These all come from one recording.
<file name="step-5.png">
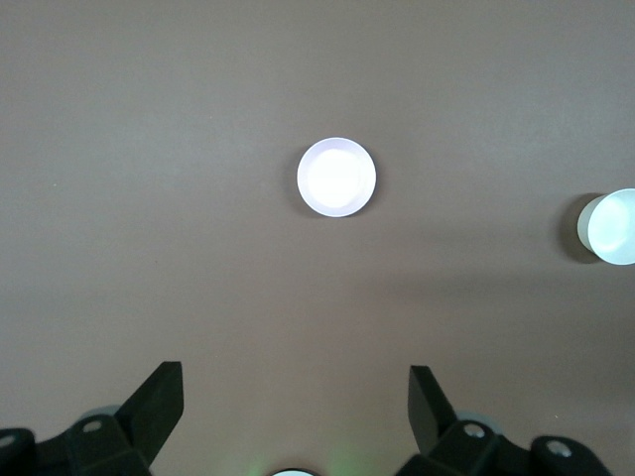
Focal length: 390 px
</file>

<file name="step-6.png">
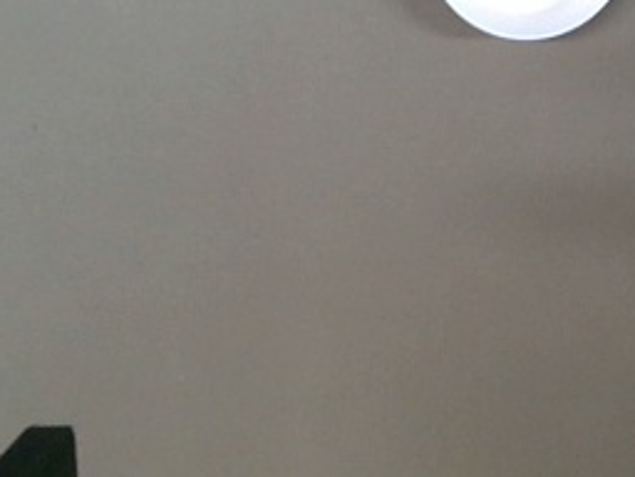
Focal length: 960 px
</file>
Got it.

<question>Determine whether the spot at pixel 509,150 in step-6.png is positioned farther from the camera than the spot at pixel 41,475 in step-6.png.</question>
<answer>Yep</answer>
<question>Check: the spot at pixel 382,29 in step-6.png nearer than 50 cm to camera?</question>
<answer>Nope</answer>
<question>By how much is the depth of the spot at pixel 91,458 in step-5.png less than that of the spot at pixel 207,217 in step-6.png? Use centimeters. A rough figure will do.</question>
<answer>56</answer>
